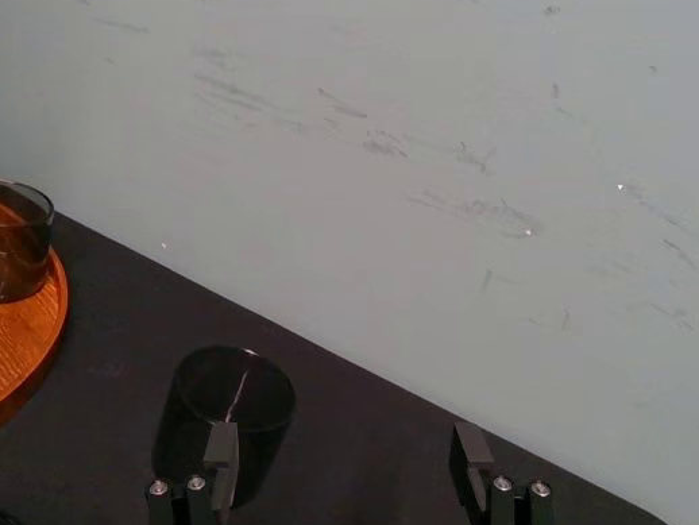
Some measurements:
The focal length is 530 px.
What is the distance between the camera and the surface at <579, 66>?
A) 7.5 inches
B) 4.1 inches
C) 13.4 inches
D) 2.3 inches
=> C
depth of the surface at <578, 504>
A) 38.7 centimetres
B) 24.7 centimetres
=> A
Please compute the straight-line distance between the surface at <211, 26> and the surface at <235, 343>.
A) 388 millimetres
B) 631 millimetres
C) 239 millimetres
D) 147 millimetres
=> C
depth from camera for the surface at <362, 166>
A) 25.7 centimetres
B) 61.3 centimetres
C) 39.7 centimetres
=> C
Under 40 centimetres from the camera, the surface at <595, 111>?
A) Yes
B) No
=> A
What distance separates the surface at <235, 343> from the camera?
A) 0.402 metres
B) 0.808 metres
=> A
